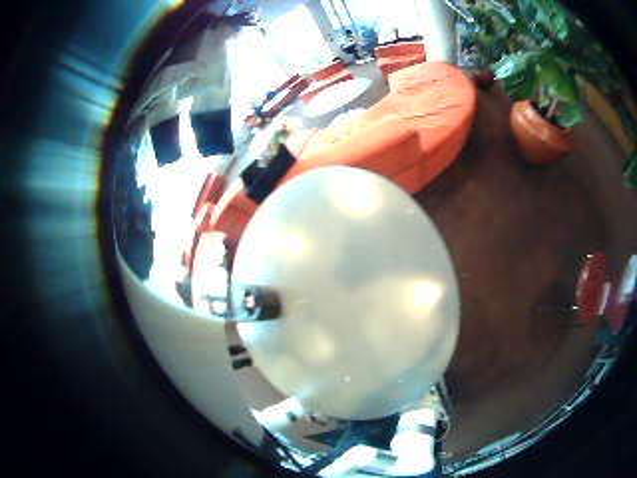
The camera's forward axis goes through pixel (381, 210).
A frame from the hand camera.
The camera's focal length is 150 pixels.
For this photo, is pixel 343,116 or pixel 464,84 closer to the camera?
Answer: pixel 464,84
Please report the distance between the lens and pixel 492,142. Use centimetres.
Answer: 122.7
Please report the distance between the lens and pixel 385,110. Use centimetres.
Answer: 118.4
